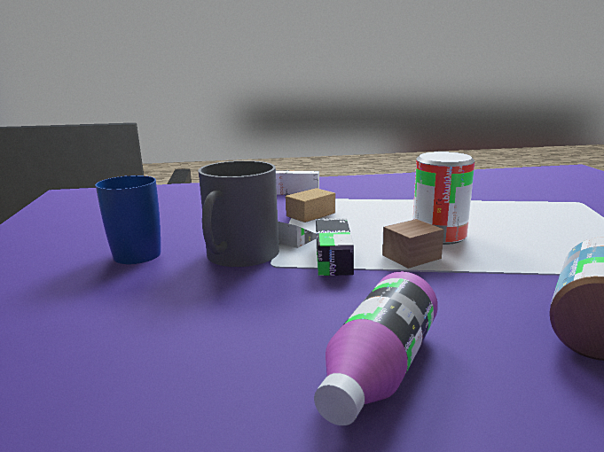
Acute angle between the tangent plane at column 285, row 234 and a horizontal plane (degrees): 90 deg
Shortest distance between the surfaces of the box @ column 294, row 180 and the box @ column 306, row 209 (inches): 3.3 inches
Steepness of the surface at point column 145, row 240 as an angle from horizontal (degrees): 85 deg
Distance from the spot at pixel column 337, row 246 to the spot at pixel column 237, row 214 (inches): 4.8 inches
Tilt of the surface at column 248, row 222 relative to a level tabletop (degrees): 90 deg
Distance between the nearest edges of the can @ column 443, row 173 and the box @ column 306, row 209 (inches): 5.5 inches
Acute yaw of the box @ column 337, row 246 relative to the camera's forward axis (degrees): 1 deg
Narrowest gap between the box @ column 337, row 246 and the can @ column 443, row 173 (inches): 3.8 inches
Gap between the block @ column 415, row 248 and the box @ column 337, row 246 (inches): 1.6 inches
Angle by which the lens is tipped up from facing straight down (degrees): 71 deg
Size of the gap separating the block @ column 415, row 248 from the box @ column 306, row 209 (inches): 6.5 inches
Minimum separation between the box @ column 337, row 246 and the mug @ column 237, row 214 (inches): 1.9 inches
